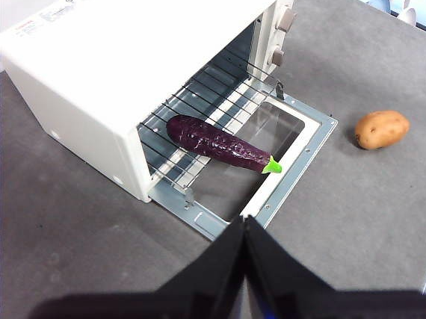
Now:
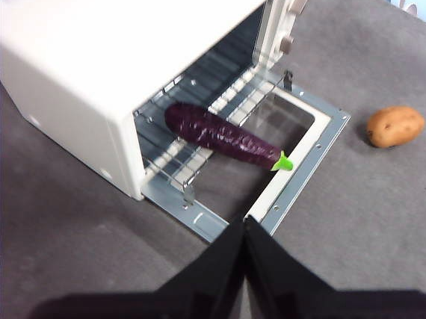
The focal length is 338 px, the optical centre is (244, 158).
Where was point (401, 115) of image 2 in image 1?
[386, 119]
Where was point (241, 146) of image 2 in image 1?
[234, 153]
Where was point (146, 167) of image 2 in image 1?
[152, 174]
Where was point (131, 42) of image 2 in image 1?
[133, 70]
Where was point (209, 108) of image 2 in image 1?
[208, 119]
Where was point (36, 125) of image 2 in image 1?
[57, 138]
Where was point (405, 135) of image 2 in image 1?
[390, 137]
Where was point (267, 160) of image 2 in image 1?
[257, 165]
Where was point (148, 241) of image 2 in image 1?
[155, 238]
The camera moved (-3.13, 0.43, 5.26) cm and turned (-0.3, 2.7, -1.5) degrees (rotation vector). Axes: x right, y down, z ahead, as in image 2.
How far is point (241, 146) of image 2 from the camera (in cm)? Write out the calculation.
Match in image 1: (234, 153)
Lens distortion: small
Without the rotation = (234, 153) rotated by (0.3, -2.7, 1.5) degrees = (218, 151)
Parallax in x = 218 - 241 = -23 px
Pixels from centre = 218 - 244 = -26 px
Depth = (focal length * move right - pixels from centre * move ahead) / parallax = (338 * (-3.13) - (-26) * 5.26) / (-23) = (-1057.94 - (-136.76)) / (-23) = -921.18 / (-23) = 40.1 cm
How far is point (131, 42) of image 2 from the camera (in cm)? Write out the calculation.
Match in image 1: (133, 70)
Lens distortion: small
Without the rotation = (133, 70) rotated by (0.3, -2.7, 1.5) degrees = (117, 63)
Parallax in y = 63 - 42 = 21 px
Pixels from centre = 63 - 158 = -95 px
Depth = (focal length * move down - pixels from centre * move ahead) / parallax = (338 * 0.43 - (-95) * 5.26) / 21 = (145.34 - (-499.7)) / 21 = 645.04 / 21 = 30.7 cm
